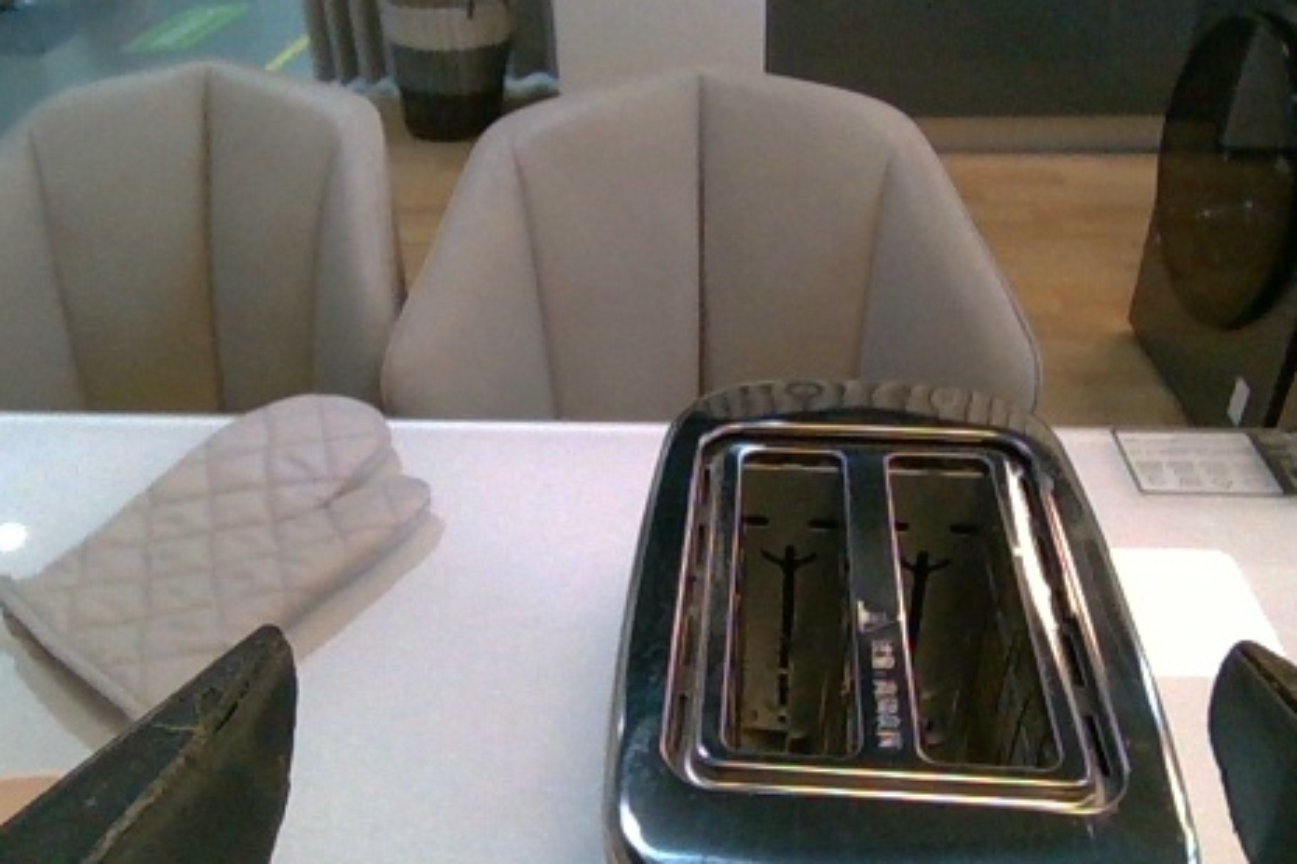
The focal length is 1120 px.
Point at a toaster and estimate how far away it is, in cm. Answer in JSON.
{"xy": [904, 851], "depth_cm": 26.7}
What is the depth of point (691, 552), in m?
0.367
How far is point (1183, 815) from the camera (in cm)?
27.5
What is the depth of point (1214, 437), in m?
0.748
